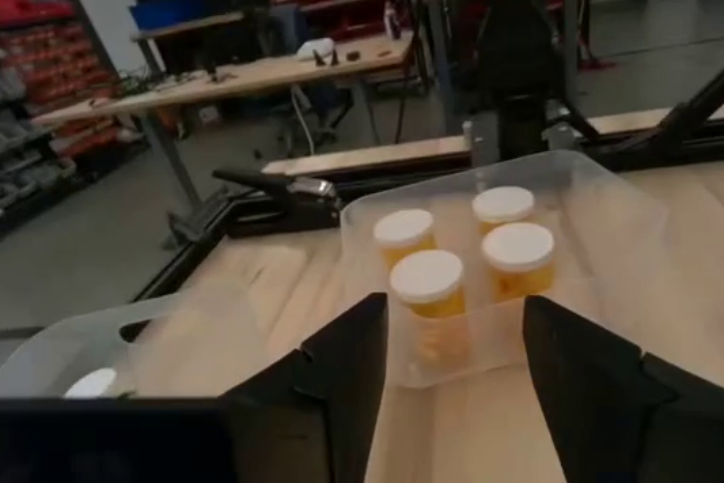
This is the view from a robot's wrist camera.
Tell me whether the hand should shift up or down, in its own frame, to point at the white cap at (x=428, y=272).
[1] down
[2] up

[1]

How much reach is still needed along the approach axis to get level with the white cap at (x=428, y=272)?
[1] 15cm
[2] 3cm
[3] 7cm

[1]

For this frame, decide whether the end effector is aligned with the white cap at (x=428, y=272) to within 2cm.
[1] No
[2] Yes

[1]

